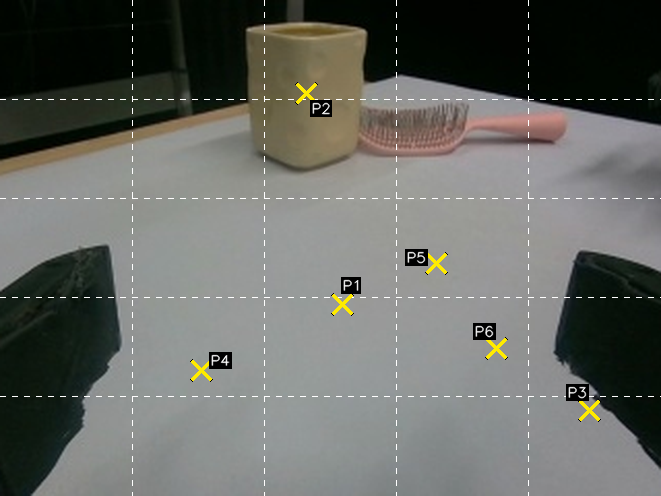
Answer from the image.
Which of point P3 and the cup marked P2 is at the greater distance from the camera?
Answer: The cup marked P2.
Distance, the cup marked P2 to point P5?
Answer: 6.8 inches.
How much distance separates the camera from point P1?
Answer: 9.8 inches.
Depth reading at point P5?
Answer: 11.3 inches.
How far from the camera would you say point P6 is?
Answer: 8.9 inches.
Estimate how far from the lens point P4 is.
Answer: 7.9 inches.
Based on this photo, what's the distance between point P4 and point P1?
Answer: 3.3 inches.
